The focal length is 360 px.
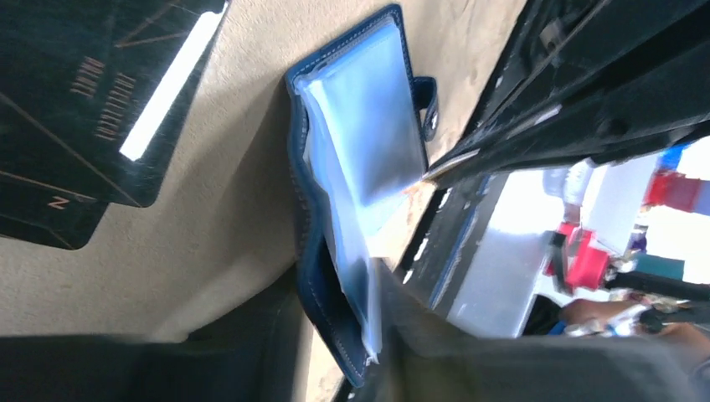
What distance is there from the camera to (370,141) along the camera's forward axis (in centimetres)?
17.8

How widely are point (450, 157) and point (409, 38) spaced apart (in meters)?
0.075

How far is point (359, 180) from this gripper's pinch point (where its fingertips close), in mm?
49

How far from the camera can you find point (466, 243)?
0.338 meters

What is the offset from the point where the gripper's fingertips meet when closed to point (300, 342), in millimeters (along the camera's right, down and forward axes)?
(-10, 16, -43)

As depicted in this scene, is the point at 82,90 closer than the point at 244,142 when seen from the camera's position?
Yes

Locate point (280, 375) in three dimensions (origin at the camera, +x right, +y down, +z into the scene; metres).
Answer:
(-0.017, 0.037, 0.077)

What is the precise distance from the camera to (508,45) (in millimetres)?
309

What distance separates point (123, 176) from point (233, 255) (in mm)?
70

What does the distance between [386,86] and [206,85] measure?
87mm

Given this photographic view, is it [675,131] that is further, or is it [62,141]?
[675,131]

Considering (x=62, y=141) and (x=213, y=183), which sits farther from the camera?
(x=213, y=183)

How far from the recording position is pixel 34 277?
0.097m

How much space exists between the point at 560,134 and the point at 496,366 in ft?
0.448

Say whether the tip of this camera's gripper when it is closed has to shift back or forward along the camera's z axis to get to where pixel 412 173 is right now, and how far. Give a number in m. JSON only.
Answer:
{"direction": "forward", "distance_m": 0.067}

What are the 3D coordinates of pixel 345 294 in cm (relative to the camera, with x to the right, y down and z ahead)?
(-0.5, 2.7, 10.7)

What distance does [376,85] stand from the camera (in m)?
0.170

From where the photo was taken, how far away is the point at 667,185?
2.189 meters

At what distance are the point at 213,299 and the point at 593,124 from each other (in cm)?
16.3

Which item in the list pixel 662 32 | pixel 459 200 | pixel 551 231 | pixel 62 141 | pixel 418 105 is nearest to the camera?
pixel 62 141

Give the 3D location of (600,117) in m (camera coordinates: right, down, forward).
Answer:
(0.089, -0.032, 0.132)

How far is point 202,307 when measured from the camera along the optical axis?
14.2 centimetres

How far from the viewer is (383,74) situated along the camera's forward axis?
171 mm

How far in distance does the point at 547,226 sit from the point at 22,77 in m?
0.709

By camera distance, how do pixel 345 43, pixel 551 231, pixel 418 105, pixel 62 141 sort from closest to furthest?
pixel 62 141, pixel 345 43, pixel 418 105, pixel 551 231

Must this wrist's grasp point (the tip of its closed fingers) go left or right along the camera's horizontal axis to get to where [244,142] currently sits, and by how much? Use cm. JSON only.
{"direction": "left", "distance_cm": 3.6}

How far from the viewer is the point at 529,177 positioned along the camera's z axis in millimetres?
456
